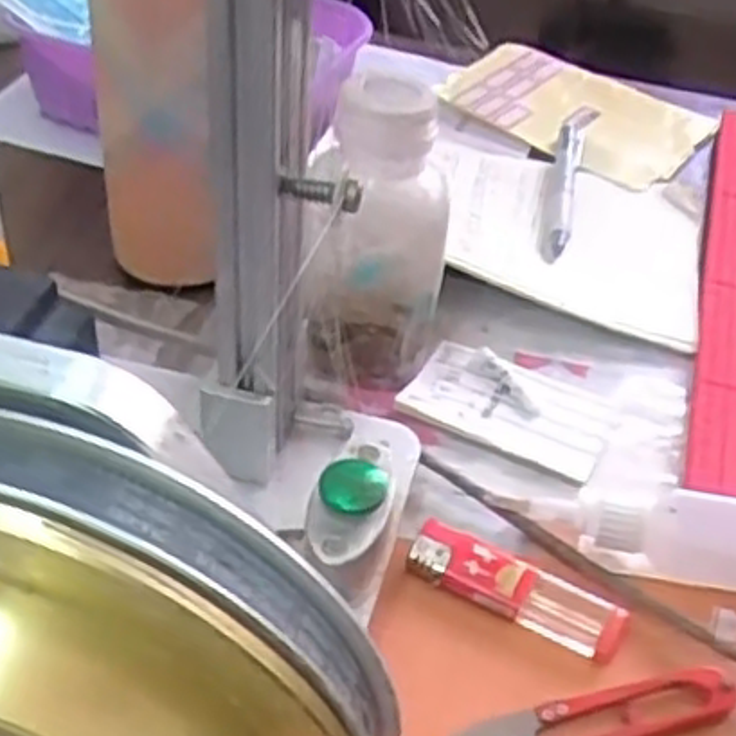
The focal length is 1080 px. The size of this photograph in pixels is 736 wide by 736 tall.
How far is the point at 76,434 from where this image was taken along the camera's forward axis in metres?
0.160

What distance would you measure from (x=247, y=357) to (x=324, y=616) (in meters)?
0.210

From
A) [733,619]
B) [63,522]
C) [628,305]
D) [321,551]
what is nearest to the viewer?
[63,522]

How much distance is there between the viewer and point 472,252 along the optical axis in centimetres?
52.3

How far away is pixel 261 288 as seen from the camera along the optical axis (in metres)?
0.359

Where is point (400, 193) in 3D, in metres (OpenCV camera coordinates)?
(0.013, -0.068, 0.428)

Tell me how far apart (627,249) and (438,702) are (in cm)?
28.1

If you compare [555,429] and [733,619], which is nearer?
[733,619]

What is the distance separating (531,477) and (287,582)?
0.955 ft

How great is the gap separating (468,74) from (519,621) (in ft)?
1.291

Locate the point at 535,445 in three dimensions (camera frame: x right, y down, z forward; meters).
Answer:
(0.071, 0.033, 0.459)

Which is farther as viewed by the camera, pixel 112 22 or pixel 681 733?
pixel 112 22

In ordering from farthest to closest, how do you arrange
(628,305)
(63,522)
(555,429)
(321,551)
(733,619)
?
(628,305)
(555,429)
(733,619)
(321,551)
(63,522)

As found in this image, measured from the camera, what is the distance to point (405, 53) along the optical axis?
657mm

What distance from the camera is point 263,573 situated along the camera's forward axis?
0.165 metres

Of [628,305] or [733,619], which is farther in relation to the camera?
[628,305]

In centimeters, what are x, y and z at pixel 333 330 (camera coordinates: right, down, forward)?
(-1.4, -1.6, 45.8)

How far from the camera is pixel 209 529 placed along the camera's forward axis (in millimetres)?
163

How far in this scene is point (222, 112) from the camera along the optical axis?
31.9 centimetres

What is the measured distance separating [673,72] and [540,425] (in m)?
1.537

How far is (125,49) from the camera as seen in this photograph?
0.433m

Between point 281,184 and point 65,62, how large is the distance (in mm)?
282

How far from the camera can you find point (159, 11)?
1.335ft
